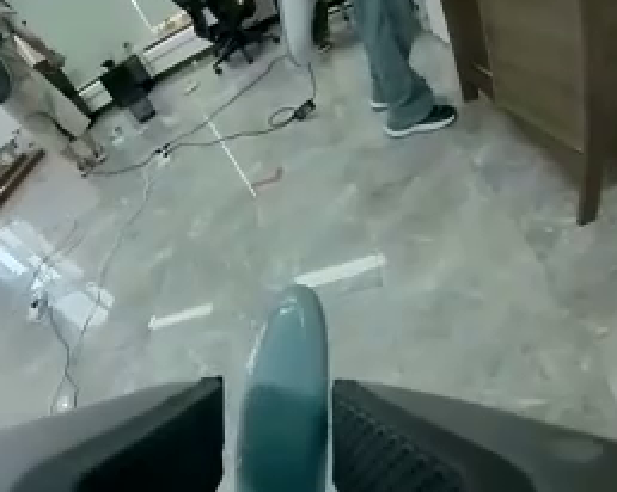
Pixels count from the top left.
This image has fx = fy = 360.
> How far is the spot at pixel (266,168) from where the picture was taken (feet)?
5.4
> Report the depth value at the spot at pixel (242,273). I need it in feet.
4.1
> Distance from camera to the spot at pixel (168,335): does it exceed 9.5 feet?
No
